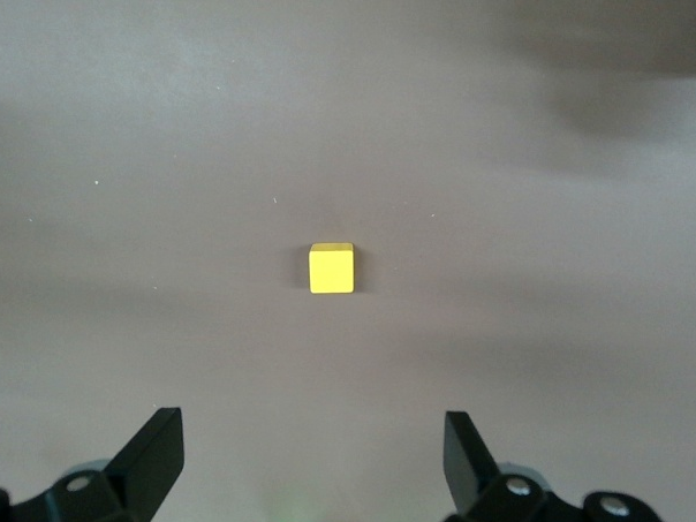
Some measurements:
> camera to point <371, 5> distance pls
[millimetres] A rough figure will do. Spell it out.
four hundred eighty-seven millimetres
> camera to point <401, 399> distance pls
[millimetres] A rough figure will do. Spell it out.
five hundred ninety-eight millimetres
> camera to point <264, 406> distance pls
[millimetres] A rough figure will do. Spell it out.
six hundred eight millimetres
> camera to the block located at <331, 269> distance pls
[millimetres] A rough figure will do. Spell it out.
five hundred eight millimetres
